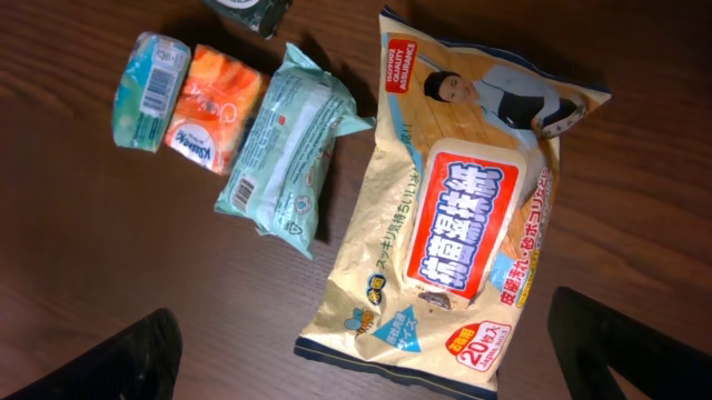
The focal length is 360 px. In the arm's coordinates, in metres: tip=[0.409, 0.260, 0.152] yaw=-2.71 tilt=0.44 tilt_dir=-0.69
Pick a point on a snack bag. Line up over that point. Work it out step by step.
Snack bag: at (428, 285)
Where the gripper would land: (396, 247)
Gap right in the picture ≈ 0.020 m
Gap up in the picture ≈ -0.021 m
Picture right, in the arm's axes = (cos(yaw), sin(yaw)) = (cos(-2.71), sin(-2.71)) = (-0.908, -0.418)
Picture up, in the arm's axes = (-sin(yaw), cos(yaw)) = (0.418, -0.908)
Move = gap right * picture right + gap up * picture up = 0.020 * (-0.908, -0.418) + (-0.021) * (0.418, -0.908) = (-0.027, 0.011) m
Goal = tip + move = (0.409, 0.260) + (-0.027, 0.011) = (0.382, 0.271) m
Distance to move = sqrt((-0.027)^2 + 0.011^2) = 0.029 m
Lined up before the move (within 0.02 m)? 0.029 >= 0.02, so no
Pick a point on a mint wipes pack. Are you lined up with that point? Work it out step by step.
Mint wipes pack: at (307, 111)
Where the gripper would land: (396, 247)
Gap right in the picture ≈ -0.053 m
Gap up in the picture ≈ 0.082 m
Picture right, in the arm's axes = (cos(yaw), sin(yaw)) = (cos(-2.71), sin(-2.71)) = (-0.908, -0.418)
Picture up, in the arm's axes = (-sin(yaw), cos(yaw)) = (0.418, -0.908)
Move = gap right * picture right + gap up * picture up = -0.053 * (-0.908, -0.418) + 0.082 * (0.418, -0.908) = (0.082, -0.052) m
Goal = tip + move = (0.409, 0.260) + (0.082, -0.052) = (0.491, 0.208) m
Distance to move = sqrt(0.082^2 + (-0.052)^2) = 0.097 m
Lined up (within 0.02 m)? 0.097 >= 0.02, so no
